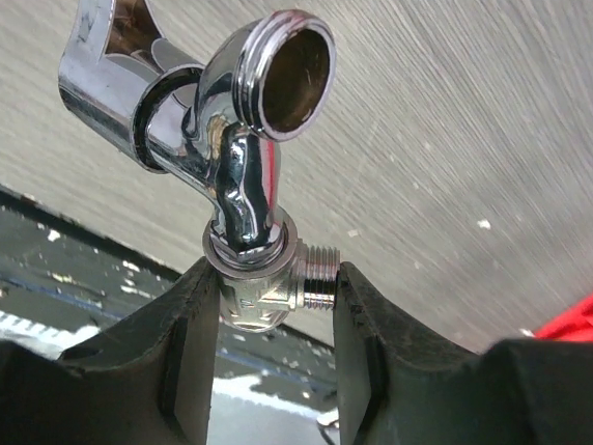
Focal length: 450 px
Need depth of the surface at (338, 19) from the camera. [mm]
Roughly 217 millimeters from the viewpoint.
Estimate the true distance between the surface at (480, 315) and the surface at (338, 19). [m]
It comes to 0.357 meters.
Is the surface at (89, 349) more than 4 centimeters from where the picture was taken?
Yep.
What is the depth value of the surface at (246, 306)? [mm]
Somewhere near 134 millimeters.
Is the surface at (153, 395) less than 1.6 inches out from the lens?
Nope.
